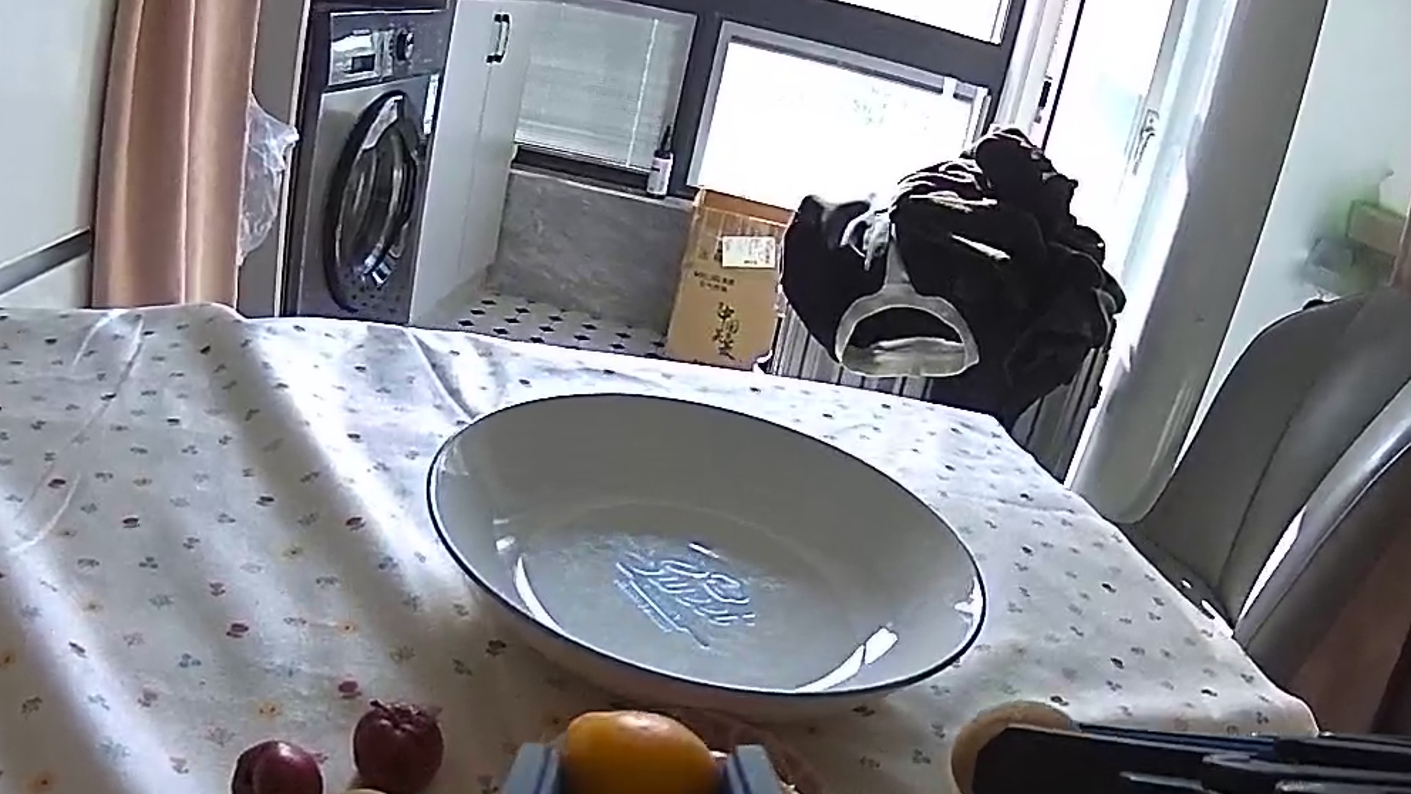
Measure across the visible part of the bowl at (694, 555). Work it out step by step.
Actual size ≈ 20.0 cm
Edge pixels: (431, 512), (982, 604)
Apparent size = √((982 − 431)² + (604 − 512)²) = 559 px
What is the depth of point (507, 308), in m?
2.827
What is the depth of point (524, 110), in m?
2.827
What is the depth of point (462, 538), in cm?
35.6
